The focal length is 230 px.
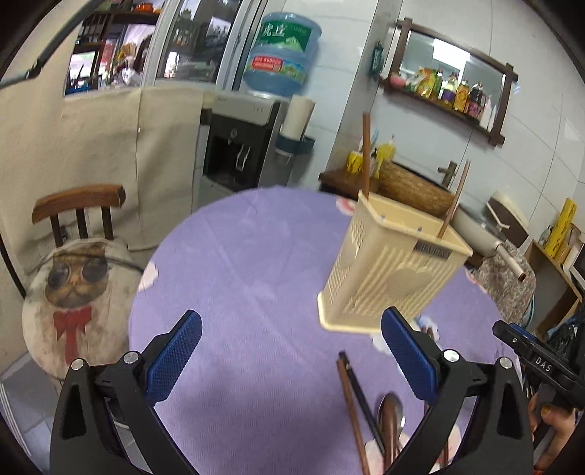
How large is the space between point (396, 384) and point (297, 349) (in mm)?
132

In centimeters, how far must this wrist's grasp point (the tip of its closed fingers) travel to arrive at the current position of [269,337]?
12.5

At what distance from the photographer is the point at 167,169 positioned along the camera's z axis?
2.648 ft

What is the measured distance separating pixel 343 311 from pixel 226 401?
160 mm

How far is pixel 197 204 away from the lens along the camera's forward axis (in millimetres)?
1060

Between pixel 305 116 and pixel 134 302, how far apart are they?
78.2 cm

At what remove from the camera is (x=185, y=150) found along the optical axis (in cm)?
83.3

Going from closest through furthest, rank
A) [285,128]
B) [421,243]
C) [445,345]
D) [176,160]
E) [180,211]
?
[421,243] < [445,345] < [285,128] < [176,160] < [180,211]

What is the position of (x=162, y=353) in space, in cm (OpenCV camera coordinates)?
(-4.9, 4.0, 6.8)

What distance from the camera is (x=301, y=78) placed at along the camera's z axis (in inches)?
29.21

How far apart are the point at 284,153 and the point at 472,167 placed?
1038mm

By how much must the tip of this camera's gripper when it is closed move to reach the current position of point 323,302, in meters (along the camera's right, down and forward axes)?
(0.041, 0.039, 0.157)

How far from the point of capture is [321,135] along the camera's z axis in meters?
0.913

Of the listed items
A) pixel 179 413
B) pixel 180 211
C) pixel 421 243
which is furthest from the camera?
pixel 180 211

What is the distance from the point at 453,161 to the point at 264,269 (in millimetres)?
1149

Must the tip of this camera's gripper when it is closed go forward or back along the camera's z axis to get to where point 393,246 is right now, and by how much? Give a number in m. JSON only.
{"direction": "forward", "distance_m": 0.058}

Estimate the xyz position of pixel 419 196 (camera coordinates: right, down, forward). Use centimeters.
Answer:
(50.2, -19.7, 77.1)

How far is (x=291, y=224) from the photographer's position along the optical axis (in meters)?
0.447

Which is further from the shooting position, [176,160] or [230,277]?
[176,160]

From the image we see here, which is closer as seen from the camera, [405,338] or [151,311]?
[405,338]

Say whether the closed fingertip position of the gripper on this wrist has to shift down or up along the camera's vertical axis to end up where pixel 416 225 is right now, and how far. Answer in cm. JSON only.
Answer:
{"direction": "up", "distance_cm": 6.1}

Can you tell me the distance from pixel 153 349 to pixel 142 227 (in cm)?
98.2

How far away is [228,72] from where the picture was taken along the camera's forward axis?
2.597ft

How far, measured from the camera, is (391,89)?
3.067 feet

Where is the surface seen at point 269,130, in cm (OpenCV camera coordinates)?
(-8.4, -42.4, 74.6)

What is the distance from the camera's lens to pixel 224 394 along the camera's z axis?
167 mm

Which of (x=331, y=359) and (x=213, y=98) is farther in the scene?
(x=213, y=98)
